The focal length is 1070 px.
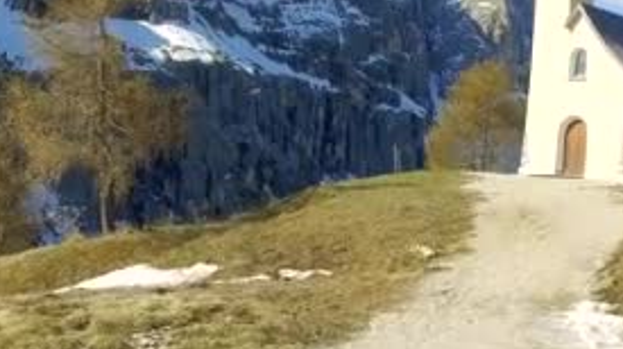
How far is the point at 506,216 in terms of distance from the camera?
36208 mm

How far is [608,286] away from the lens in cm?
2609

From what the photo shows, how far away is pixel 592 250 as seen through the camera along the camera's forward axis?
30647mm

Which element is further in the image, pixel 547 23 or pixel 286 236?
pixel 547 23

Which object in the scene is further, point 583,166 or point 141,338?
point 583,166

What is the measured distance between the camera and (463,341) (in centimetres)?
2129

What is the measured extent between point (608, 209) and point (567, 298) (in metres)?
12.5

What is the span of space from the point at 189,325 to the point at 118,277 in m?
11.2

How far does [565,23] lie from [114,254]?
3220 cm

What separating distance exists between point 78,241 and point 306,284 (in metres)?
15.2

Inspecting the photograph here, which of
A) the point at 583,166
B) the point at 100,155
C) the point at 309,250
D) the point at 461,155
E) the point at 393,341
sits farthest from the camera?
the point at 461,155

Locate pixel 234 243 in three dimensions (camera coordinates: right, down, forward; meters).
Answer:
(-2.56, 2.31, 36.46)

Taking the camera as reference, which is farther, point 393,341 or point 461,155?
point 461,155

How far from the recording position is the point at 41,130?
1819 inches

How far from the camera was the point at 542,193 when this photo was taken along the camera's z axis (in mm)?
41003

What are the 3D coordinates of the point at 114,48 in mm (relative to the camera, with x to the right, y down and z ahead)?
(-7994, -5134, 44257)

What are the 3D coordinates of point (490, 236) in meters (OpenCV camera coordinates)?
(5.57, 1.94, 33.20)

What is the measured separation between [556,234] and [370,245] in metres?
5.80

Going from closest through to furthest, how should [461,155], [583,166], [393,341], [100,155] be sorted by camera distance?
[393,341] < [100,155] < [583,166] < [461,155]

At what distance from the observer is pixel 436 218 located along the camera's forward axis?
35602mm

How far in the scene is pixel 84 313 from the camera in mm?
24306

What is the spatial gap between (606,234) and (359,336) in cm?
1363

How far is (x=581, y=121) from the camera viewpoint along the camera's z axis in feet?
190
